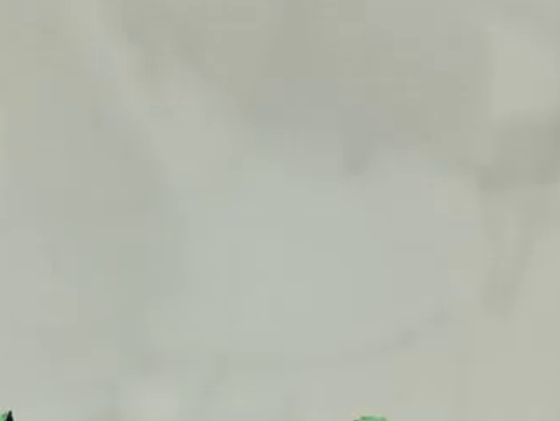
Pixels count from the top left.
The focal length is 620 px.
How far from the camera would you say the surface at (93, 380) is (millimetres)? Maybe 356mm.
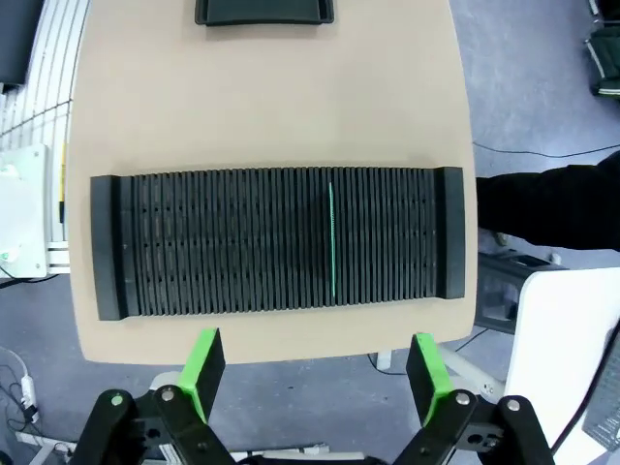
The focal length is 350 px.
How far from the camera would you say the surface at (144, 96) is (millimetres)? Maybe 407mm.
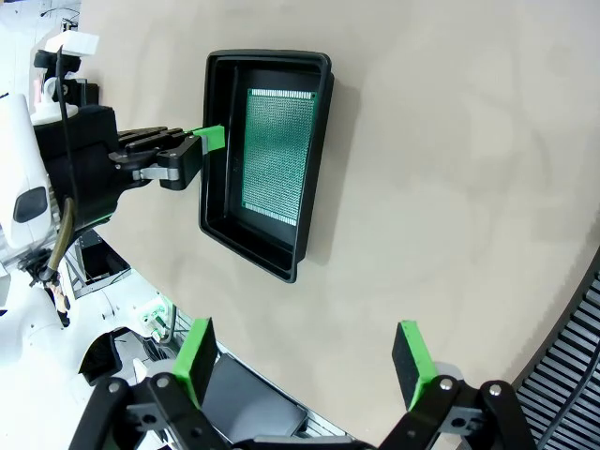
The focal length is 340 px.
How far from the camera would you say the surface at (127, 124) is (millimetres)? Maybe 462mm.
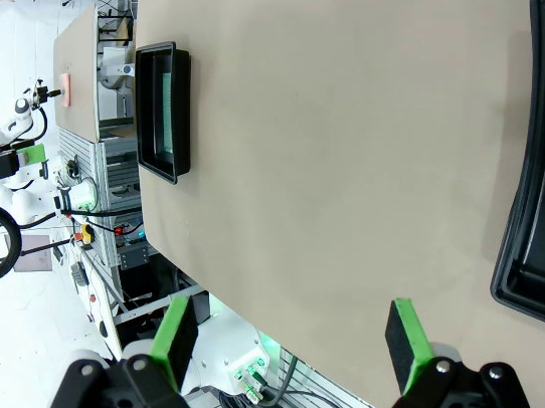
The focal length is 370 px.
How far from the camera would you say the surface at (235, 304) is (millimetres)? Maybe 472mm.
